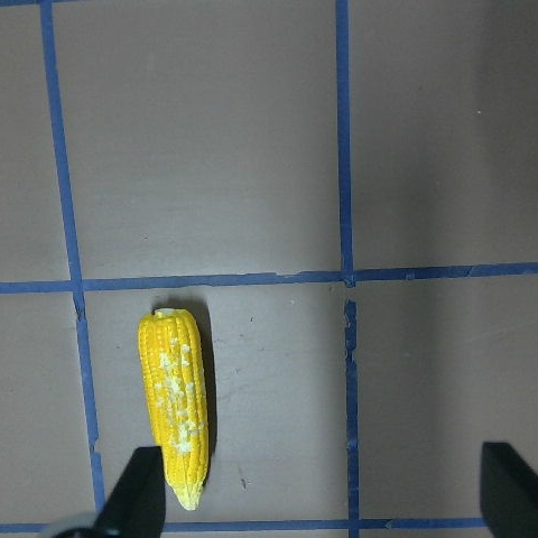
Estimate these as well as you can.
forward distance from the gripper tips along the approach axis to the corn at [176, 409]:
252 millimetres
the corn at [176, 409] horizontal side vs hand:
Left
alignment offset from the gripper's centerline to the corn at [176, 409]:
Left: 94 millimetres / down: 82 millimetres
